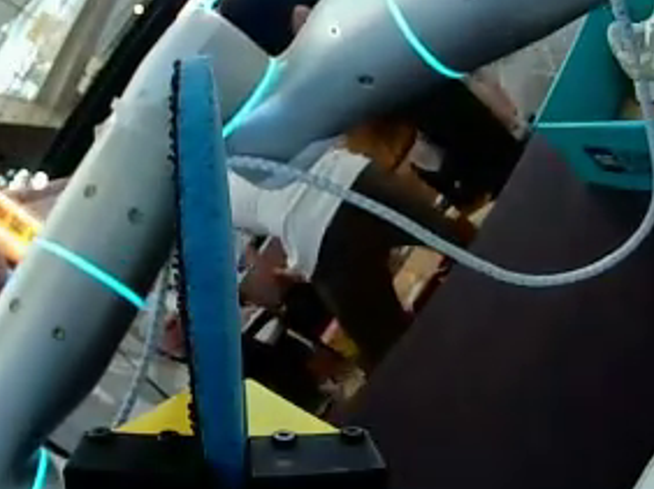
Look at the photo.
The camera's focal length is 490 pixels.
Q1. Tell me which of the surface at x=96, y=42 and the surface at x=571, y=209 sits nearer to the lens.
A1. The surface at x=571, y=209.

Q2. Tell me which of the surface at x=22, y=174 and the surface at x=518, y=450 sits nearer to the lens.
A2. The surface at x=518, y=450.

Q3. Tell me which of the surface at x=335, y=332 and the surface at x=107, y=84 sits nearer to the lens.
A3. The surface at x=335, y=332.

